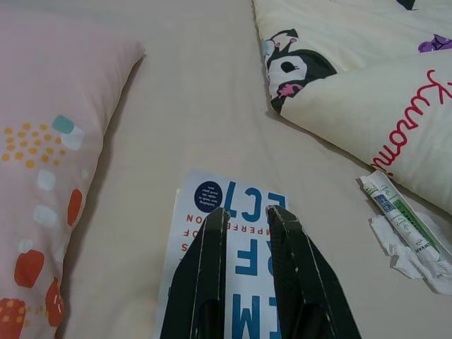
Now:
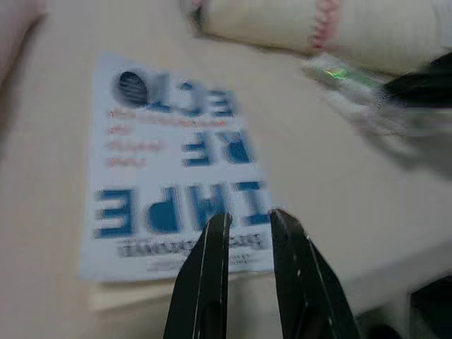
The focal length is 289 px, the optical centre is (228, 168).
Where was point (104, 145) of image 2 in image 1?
[180, 246]
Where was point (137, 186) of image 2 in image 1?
hidden
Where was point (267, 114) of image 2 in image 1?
[314, 224]
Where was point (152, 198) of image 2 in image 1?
hidden
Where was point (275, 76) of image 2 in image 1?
[331, 182]
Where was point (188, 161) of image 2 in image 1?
[239, 268]
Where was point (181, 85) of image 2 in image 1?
[248, 189]
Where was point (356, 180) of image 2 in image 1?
[372, 317]
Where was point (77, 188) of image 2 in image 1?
[151, 259]
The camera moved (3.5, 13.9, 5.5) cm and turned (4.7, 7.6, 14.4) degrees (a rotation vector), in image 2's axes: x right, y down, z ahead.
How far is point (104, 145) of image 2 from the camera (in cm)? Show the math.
Match in image 1: (180, 246)
Lens distortion: small
Without the rotation = (180, 246) rotated by (-4.7, -7.6, -14.4) degrees = (163, 289)
Shift in y = 289 - 145 = 144 px
Pixels from centre = 289 - 168 = 121 px
Depth = (focal length · move down - pixels from centre · move ahead) / shift = (289 · 13.9 - 121 · 5.5) / 144 = (4017.1 - 665.5) / 144 = 3351.6 / 144 = 23.3 cm
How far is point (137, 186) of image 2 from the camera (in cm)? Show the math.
Match in image 1: hidden, so can't triangulate
Depth by eye ≈ 22.0 cm
